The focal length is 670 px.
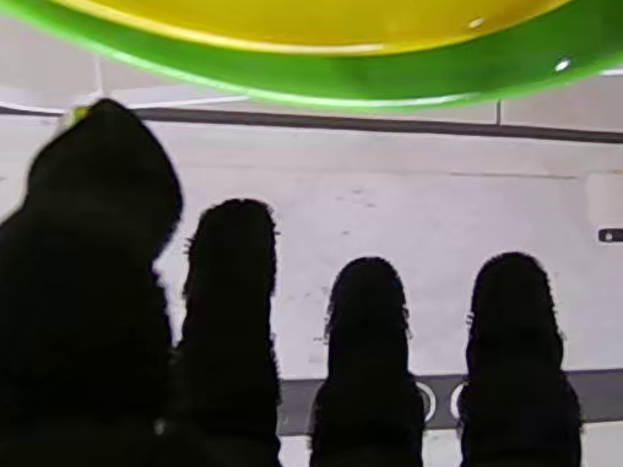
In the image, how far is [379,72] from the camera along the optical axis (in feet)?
0.492

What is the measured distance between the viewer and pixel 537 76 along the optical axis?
0.439 ft

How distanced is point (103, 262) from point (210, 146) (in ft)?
1.221

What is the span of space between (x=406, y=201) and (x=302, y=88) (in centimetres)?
30.3

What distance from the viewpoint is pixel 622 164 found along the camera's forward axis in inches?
18.10

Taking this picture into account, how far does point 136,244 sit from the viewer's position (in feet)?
0.246

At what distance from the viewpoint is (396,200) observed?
0.451 m

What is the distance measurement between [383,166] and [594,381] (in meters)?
0.216

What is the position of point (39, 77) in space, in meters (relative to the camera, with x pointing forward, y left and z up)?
(0.418, 0.158, 0.093)

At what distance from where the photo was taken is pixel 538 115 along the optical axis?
0.445 meters

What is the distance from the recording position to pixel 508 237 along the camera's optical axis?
0.457 m

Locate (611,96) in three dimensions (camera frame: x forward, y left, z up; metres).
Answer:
(0.449, -0.214, 0.098)

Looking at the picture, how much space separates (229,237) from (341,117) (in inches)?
12.76

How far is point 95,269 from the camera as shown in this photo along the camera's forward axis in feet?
0.234

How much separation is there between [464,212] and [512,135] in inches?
2.49

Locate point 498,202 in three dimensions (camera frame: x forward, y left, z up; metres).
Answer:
(0.457, -0.132, 0.022)

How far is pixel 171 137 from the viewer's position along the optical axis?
432mm

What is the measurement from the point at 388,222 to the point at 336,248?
39 millimetres
